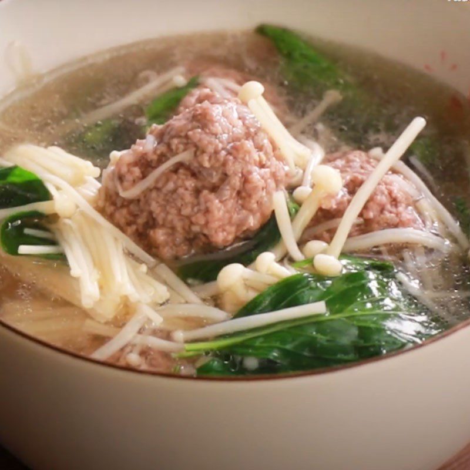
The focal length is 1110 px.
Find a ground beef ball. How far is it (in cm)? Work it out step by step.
Position in the image: (197, 182)
Edges: (117, 226), (269, 140)
Size in pixels = sqrt((269 - 117)**2 + (226 - 140)**2) = 175 px
True size ~ 4.6 cm
Distance = focal length * true size / size in pixels = 1110 * 4.6 / 175 = 29.2 cm
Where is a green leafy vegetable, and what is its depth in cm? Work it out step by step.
Position in the image: (328, 334)
Edges: (184, 353), (415, 301)
Size in pixels = sqrt((415 - 184)**2 + (353 - 301)**2) = 237 px
True size ~ 5.6 cm
Distance = focal length * true size / size in pixels = 1110 * 5.6 / 237 = 26.2 cm
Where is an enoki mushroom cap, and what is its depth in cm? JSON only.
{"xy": [327, 179], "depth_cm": 29.5}
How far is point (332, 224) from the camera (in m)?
0.30
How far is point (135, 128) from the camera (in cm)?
35.4
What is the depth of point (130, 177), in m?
0.29
